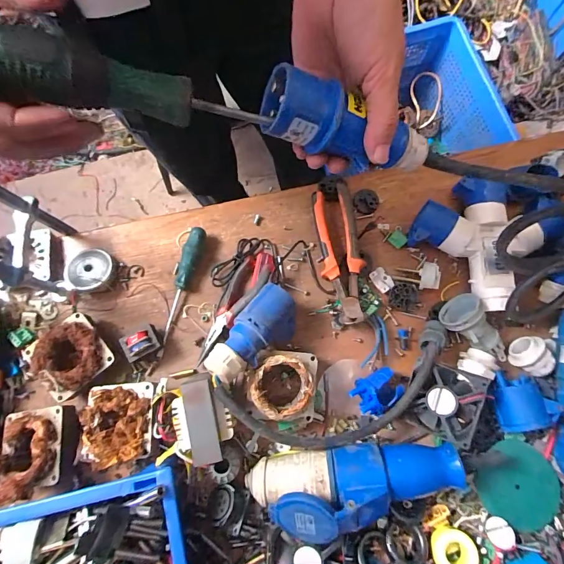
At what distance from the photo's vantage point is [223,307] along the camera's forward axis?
0.458 m

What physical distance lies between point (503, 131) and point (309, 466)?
40.00 inches

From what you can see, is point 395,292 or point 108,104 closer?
point 108,104

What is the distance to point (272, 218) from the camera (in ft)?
1.637

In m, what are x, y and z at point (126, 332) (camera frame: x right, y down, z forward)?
(-0.212, 0.068, 0.473)

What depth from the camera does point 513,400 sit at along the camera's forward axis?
16.07 inches

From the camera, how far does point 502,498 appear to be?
1.315 feet

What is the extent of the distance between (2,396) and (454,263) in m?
0.615

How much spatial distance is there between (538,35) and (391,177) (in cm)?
137.5

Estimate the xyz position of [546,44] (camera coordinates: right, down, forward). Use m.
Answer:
(0.993, -0.890, 1.299)

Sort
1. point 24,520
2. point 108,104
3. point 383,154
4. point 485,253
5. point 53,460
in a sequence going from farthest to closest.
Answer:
point 485,253 > point 53,460 > point 24,520 > point 383,154 > point 108,104

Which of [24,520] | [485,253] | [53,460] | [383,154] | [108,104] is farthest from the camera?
[485,253]

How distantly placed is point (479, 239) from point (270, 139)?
2.246ft

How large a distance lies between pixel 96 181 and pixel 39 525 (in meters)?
1.205

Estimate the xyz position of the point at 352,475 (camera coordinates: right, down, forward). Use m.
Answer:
(0.073, 0.199, 0.357)

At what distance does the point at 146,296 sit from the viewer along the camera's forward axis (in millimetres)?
470

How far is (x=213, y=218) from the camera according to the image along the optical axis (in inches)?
19.73

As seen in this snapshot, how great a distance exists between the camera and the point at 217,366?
377mm

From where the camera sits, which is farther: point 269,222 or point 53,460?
point 269,222

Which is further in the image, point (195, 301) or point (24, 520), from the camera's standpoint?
point (195, 301)

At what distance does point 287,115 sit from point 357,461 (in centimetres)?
33.9

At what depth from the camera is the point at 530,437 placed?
0.436 m

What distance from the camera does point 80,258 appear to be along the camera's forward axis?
18.34 inches
